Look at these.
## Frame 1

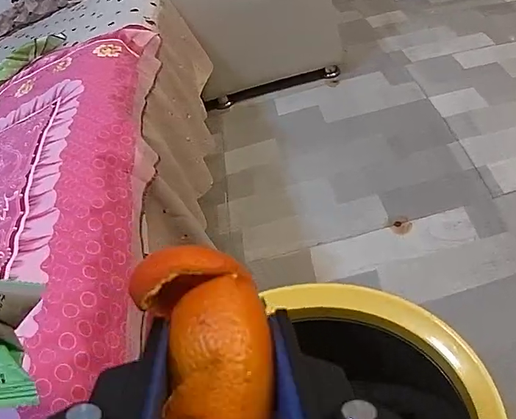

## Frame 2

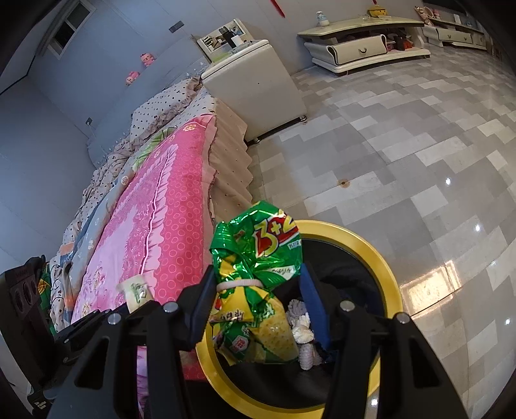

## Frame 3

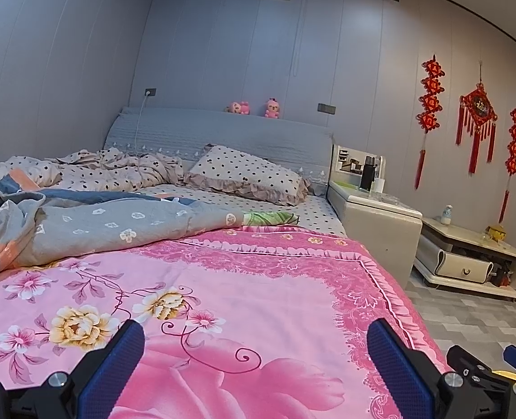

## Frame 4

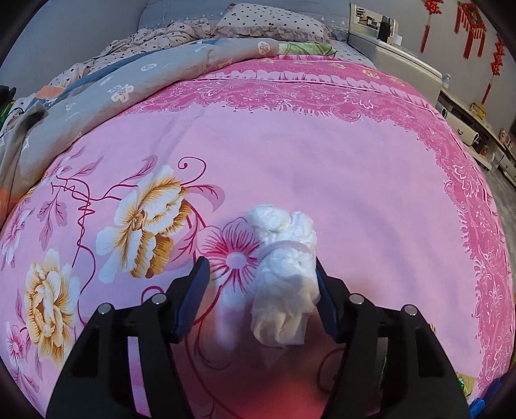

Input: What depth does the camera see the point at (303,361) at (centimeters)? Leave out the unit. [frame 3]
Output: 32.2
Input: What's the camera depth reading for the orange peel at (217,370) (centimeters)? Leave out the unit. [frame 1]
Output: 10.4
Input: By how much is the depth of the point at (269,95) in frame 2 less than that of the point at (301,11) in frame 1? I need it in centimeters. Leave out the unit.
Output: 18.8
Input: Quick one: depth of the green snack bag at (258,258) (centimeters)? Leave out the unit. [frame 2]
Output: 12.0
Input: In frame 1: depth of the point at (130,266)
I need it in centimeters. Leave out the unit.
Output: 42.8
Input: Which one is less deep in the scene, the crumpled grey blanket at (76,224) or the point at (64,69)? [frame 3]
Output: crumpled grey blanket at (76,224)
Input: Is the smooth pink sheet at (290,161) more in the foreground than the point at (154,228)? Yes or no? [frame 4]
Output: no
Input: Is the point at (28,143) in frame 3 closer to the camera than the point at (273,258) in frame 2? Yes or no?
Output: no
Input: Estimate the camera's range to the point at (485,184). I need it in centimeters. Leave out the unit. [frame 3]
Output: 220.6
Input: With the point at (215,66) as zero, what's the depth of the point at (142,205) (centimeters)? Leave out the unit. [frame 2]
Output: -39.9
